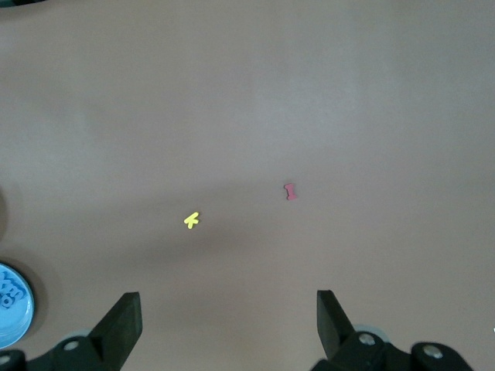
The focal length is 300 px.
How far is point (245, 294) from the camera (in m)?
0.64
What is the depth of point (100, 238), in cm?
62.8
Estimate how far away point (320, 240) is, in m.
0.62
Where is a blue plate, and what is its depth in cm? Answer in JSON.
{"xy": [16, 294], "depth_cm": 63.4}
